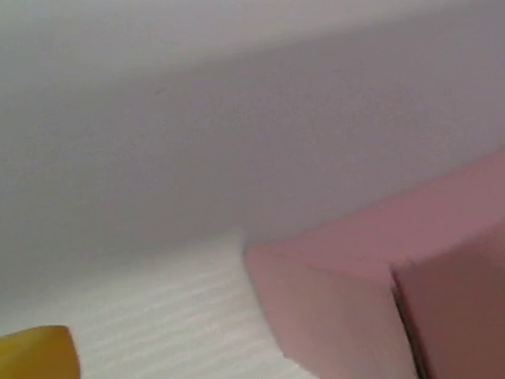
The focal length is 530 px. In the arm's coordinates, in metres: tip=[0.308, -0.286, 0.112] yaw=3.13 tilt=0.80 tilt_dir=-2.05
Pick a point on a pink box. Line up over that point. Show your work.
Pink box: pixel (444, 306)
Spot straight below the gripper: (205, 318)
Offset right in the picture ≈ 0.023 m
Offset up in the picture ≈ 0.008 m
Picture right, in the arm's axes = (cos(yaw), sin(yaw)) = (cos(3.13), sin(3.13)) = (-1.000, 0.012)
Picture up, in the arm's axes = (-sin(yaw), cos(yaw)) = (-0.012, -1.000)
Move = offset right × picture right + offset up × picture up = 0.023 × (-1.000, 0.012) + 0.008 × (-0.012, -1.000) = (-0.023, -0.008) m
Goal = tip + move = (0.308, -0.286) + (-0.023, -0.008) = (0.285, -0.294) m
Length of the move = √((-0.023)² + (-0.008)²) = 0.024 m
Lined up before the move (within 0.02 m)? 0.024 ≥ 0.02, so no
